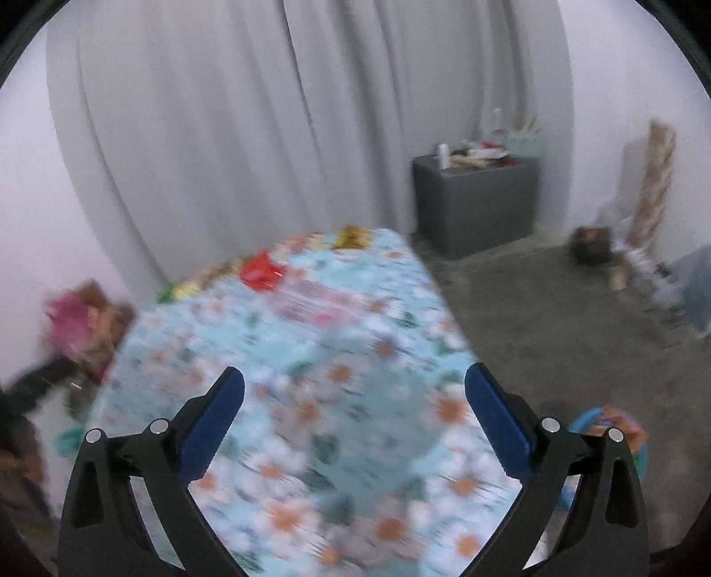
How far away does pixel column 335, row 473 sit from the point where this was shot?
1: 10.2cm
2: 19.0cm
2: 19.0cm
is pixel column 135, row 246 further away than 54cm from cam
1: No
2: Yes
2: Yes
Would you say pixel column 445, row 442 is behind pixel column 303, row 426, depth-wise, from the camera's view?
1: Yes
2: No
2: No
